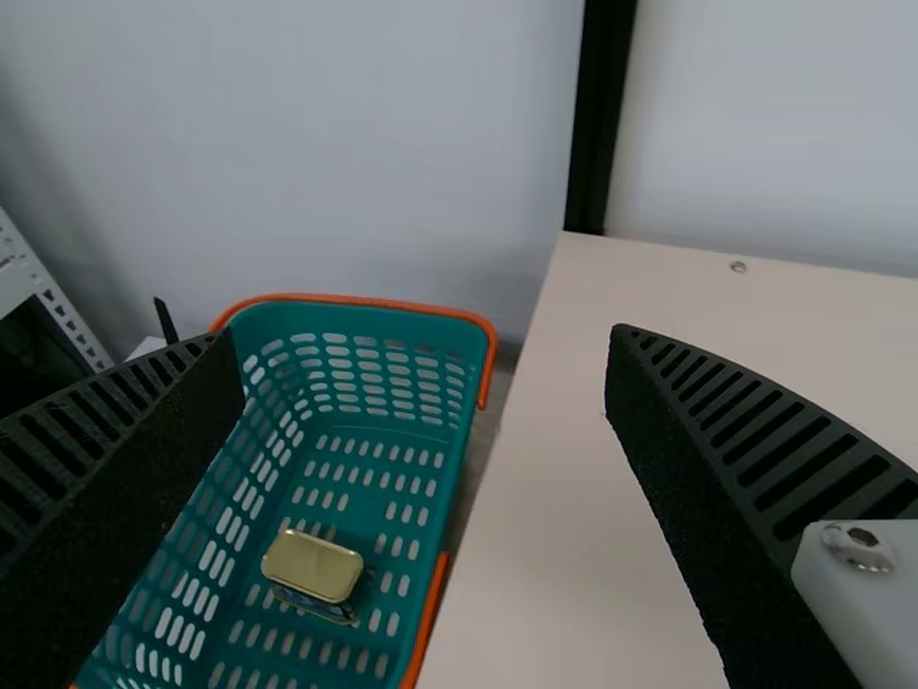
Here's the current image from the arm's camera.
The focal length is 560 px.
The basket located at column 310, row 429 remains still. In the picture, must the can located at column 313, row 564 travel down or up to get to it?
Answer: Up.
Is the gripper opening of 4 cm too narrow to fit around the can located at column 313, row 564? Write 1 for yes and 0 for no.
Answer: 1
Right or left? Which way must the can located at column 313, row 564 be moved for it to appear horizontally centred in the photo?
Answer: Right.
